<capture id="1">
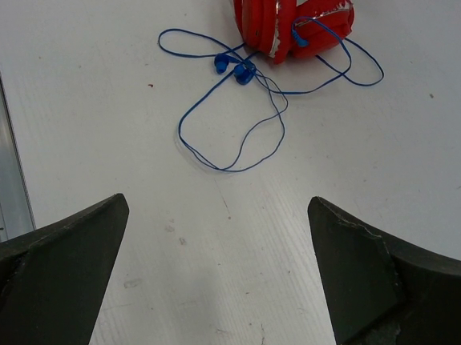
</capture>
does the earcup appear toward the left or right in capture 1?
Right
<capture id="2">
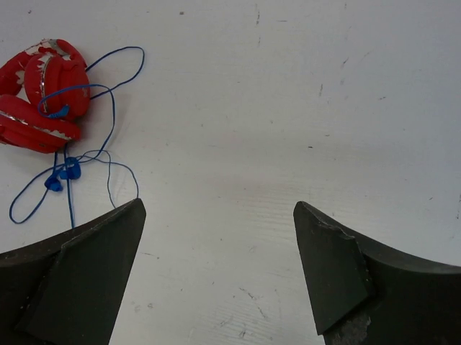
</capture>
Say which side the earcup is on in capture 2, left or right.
Left
